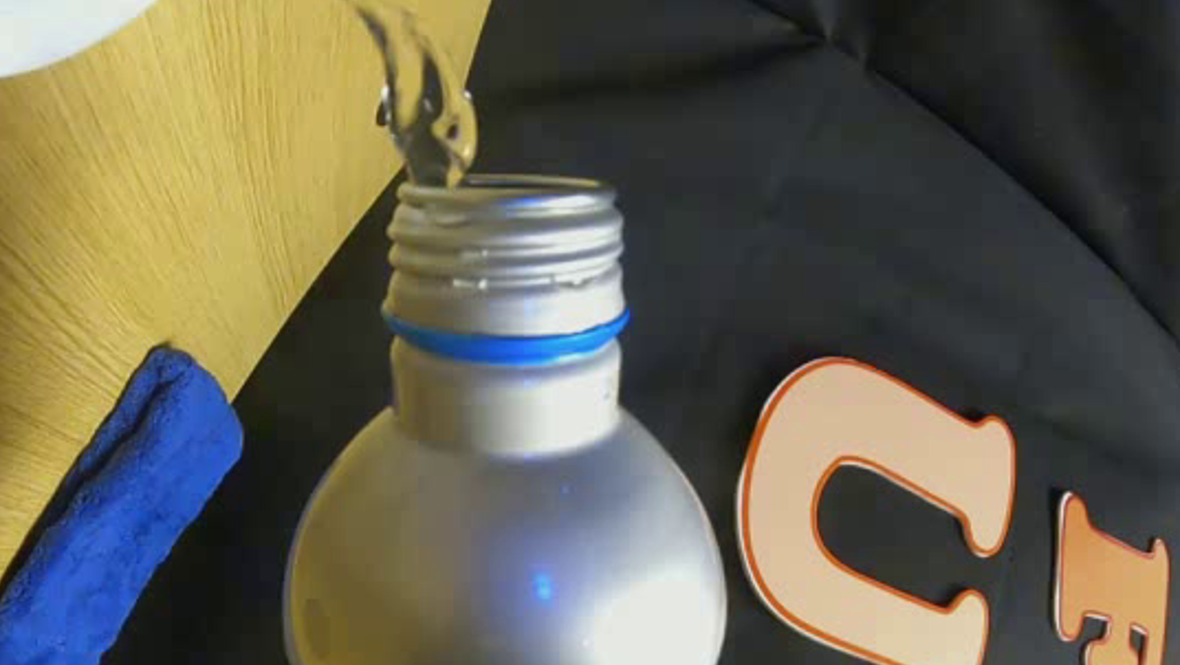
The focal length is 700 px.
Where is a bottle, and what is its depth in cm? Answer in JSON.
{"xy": [503, 582], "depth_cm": 7.2}
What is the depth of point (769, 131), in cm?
53.0
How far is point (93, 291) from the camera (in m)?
0.26
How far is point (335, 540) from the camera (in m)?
0.08
